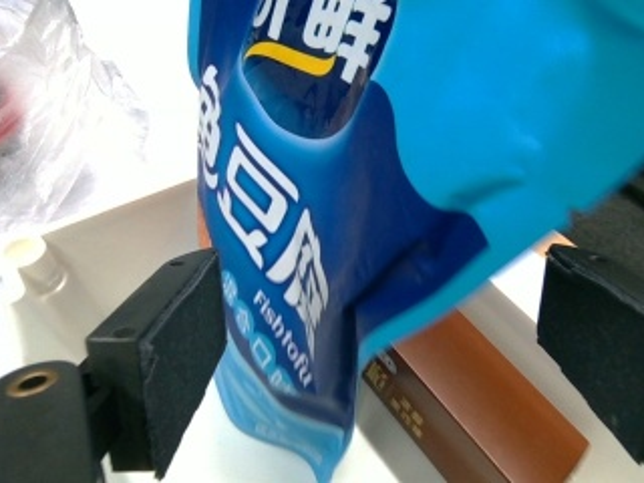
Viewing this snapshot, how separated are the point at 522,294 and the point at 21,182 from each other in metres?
0.292

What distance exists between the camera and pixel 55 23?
0.895ft

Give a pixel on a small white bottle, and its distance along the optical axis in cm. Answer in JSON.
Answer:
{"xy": [41, 264], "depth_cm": 20.6}

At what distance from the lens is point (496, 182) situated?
68 mm

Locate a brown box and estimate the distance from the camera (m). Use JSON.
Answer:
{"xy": [481, 401], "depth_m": 0.208}

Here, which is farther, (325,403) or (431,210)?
(325,403)

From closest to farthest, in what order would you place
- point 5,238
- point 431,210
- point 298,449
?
point 431,210 < point 298,449 < point 5,238

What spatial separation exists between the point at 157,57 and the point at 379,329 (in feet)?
1.539

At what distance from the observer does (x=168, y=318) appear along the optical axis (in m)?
0.072

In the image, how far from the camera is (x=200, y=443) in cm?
23.5

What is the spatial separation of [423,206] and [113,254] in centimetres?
21.1

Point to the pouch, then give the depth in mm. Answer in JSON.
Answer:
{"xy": [343, 202], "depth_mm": 110}

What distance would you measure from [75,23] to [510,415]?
0.351 metres

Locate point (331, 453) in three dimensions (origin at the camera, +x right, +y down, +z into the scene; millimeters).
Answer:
(4, 84, 172)

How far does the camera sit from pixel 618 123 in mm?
58

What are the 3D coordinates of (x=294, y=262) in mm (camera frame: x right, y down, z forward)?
(-8, 7, 141)

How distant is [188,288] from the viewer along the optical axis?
0.081 m

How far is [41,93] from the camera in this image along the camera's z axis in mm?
272

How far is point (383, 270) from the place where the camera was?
0.091 m

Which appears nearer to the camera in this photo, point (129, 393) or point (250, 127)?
point (129, 393)
